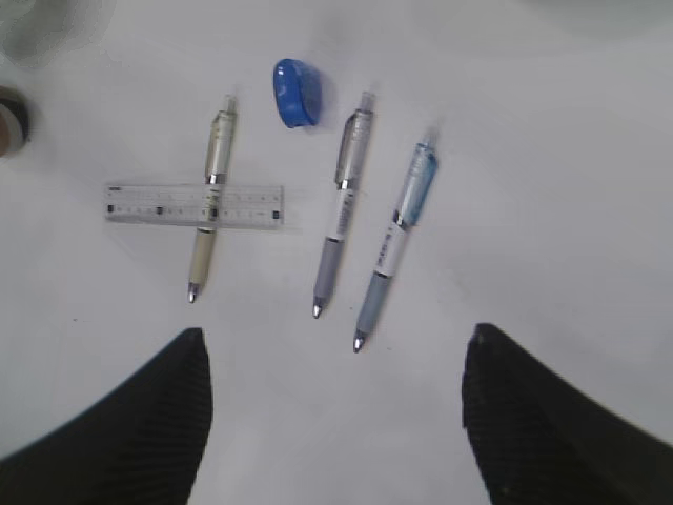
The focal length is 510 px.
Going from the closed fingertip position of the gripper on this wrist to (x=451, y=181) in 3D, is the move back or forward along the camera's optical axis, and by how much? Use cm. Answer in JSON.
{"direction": "forward", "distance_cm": 19.6}

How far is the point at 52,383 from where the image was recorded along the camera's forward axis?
442mm

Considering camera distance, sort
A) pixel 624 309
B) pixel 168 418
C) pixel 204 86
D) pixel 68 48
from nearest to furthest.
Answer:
pixel 168 418 < pixel 624 309 < pixel 204 86 < pixel 68 48

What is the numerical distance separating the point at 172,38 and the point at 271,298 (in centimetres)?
20.1

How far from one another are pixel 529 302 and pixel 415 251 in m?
0.073

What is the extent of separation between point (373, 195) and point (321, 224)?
0.137 ft

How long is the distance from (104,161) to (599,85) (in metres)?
0.348

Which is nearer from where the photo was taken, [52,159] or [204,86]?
[204,86]

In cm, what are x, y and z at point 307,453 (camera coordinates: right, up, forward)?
(-2.2, -15.5, 36.4)

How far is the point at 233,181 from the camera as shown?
367mm

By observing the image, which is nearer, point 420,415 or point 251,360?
point 420,415

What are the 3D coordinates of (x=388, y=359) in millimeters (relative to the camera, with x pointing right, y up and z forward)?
(32, -83, 339)

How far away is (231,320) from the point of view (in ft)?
1.236

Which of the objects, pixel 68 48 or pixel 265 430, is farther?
pixel 68 48

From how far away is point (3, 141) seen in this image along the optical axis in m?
0.406

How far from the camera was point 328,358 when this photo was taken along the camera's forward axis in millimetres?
353

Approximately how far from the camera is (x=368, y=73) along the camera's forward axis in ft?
1.082

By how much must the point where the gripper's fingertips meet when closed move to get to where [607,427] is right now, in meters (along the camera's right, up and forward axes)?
(0.041, -0.003, -0.044)

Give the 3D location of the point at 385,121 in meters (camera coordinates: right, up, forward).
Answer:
(0.029, 0.071, 0.328)

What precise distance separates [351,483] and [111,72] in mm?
347

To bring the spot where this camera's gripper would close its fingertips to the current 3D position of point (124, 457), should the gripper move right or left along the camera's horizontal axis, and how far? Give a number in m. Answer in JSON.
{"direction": "left", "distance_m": 0.030}

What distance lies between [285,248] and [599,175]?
0.200 metres

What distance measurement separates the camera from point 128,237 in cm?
40.2

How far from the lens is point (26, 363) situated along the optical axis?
45.0cm

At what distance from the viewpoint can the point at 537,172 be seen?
0.987 feet

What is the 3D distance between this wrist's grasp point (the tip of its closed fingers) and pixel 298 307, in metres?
0.240

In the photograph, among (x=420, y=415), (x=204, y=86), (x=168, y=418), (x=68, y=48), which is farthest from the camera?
(x=68, y=48)
